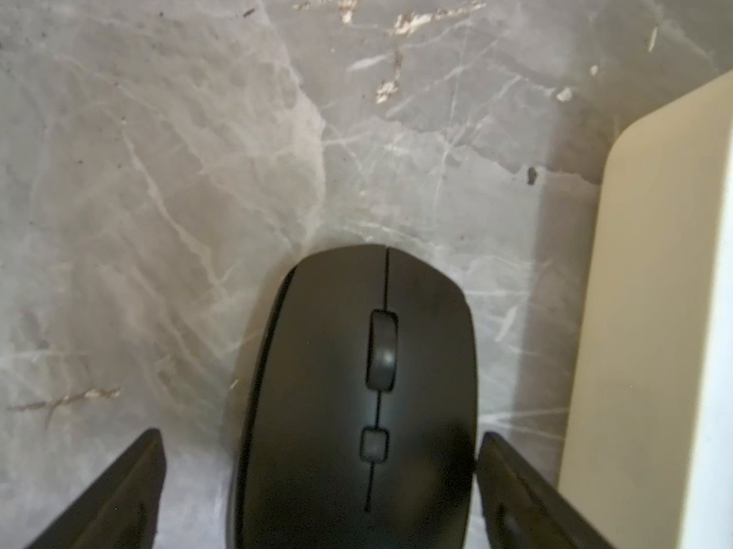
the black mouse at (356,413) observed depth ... 8.8 centimeters.
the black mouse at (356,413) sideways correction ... Right 1.0 centimeters.
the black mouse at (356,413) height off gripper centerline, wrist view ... Up 1.4 centimeters.
